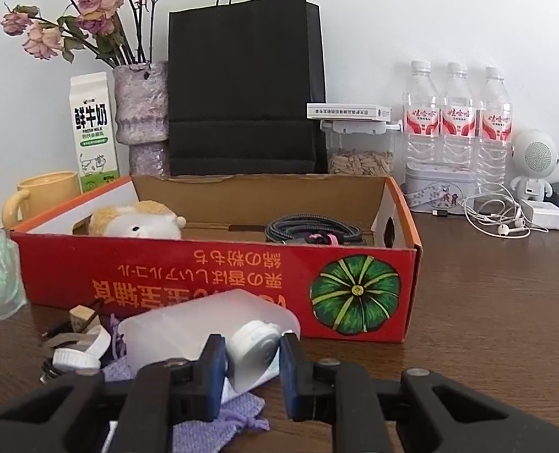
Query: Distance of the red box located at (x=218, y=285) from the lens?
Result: about 10.7 inches
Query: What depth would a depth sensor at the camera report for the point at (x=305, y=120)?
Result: about 23.5 inches
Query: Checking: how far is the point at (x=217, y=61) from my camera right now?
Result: about 24.3 inches
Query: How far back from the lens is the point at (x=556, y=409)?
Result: about 7.3 inches
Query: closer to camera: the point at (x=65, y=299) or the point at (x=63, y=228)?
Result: the point at (x=65, y=299)
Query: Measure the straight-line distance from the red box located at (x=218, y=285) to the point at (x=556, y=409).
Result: about 9.3 inches
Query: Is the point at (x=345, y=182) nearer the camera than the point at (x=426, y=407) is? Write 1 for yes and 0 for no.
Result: 0
